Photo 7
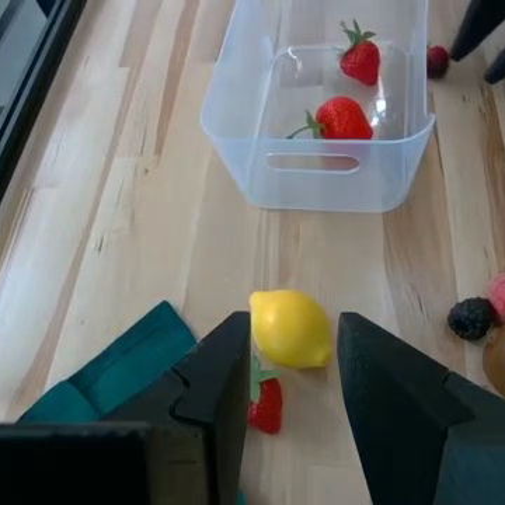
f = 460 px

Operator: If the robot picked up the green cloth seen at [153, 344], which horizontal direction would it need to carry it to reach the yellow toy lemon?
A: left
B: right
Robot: B: right
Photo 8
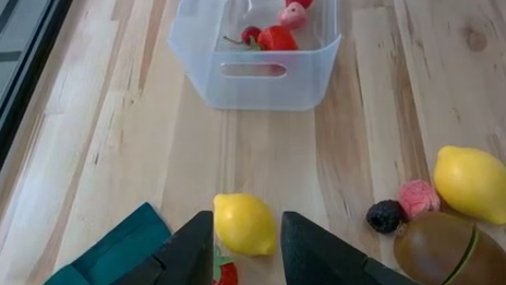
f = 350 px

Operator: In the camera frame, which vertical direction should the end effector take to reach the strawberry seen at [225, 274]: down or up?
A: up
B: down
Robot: B: down
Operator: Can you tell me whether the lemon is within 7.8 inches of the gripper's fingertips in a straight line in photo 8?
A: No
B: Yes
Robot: B: Yes
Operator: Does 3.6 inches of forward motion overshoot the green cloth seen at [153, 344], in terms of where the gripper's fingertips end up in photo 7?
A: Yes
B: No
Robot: B: No
